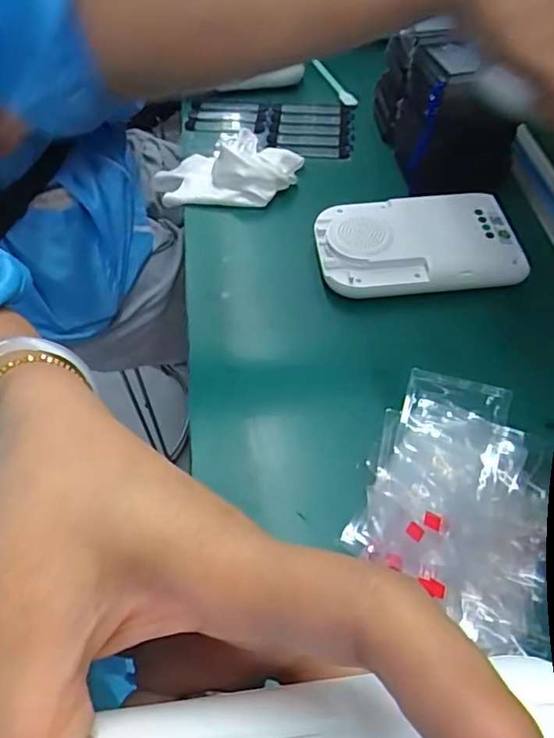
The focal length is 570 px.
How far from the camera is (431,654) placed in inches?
3.56

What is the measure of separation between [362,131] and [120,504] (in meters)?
0.529

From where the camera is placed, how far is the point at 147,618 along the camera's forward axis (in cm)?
12.1

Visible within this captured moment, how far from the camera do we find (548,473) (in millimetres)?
343

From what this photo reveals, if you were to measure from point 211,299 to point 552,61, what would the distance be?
0.260m

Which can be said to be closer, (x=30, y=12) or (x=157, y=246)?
(x=30, y=12)

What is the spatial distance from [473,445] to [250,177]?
0.294 meters

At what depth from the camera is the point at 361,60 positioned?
0.574 metres

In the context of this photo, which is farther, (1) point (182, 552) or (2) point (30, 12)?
(2) point (30, 12)

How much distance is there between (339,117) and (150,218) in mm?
293

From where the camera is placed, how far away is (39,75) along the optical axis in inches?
11.87

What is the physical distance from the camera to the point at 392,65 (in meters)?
0.550

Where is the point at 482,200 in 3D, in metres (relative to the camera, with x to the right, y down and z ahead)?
(0.166, -0.137, 0.463)

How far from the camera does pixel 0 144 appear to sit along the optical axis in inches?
18.34

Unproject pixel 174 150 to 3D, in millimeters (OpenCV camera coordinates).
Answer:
(-144, -306, 801)

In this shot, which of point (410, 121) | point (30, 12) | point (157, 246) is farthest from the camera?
point (157, 246)

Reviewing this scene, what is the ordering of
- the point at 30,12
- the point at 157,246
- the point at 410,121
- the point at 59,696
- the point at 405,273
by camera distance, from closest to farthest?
the point at 59,696
the point at 30,12
the point at 405,273
the point at 410,121
the point at 157,246

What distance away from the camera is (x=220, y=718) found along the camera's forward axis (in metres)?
0.119

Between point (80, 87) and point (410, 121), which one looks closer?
point (80, 87)

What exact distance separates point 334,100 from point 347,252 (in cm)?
25.5

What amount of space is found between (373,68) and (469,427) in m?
0.405

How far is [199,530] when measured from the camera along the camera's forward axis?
123 mm

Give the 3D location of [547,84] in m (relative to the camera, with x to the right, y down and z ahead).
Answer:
(0.140, -0.147, 0.297)
